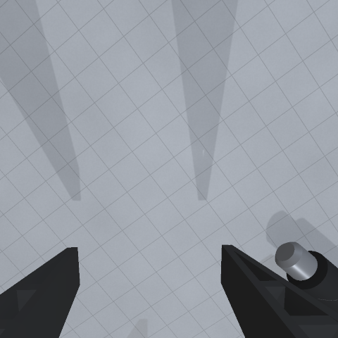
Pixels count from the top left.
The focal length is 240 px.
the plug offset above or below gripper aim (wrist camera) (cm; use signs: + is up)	-1.1
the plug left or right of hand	right
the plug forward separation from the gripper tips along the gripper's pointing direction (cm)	0.7
